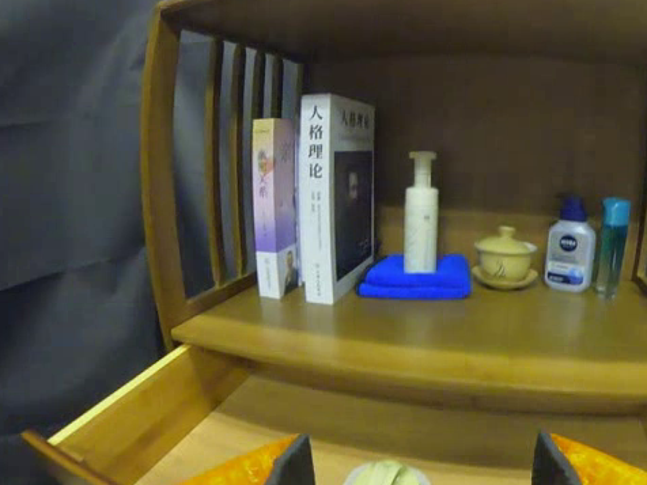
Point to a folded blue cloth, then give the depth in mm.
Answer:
(417, 280), 511 mm

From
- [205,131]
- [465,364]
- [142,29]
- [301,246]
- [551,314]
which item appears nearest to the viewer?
[465,364]

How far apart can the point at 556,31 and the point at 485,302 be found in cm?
38.0

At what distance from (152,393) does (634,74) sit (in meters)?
0.74

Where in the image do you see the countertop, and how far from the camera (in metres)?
(450,337), 0.396 metres

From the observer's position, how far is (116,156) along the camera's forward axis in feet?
3.02

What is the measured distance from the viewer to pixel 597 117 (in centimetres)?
51.3

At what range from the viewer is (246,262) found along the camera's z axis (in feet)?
1.89

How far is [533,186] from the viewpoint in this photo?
0.58 metres

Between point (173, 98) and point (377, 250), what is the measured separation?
39.0cm

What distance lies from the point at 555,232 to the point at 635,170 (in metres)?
0.18

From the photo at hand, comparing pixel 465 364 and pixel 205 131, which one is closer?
pixel 465 364

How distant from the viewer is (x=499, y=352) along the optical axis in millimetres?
353

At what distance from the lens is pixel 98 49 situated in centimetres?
84.9

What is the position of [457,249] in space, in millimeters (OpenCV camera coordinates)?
(198, 11, 642)

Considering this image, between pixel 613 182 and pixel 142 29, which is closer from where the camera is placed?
pixel 613 182

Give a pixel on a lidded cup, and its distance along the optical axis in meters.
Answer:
[504, 257], 0.500 meters

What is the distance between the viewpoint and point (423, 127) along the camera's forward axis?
2.063ft

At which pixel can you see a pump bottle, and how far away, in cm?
(422, 215), 55.2 cm

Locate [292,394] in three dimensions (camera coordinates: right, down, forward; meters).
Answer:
(-0.042, 0.195, 0.480)

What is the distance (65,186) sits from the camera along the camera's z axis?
848 millimetres
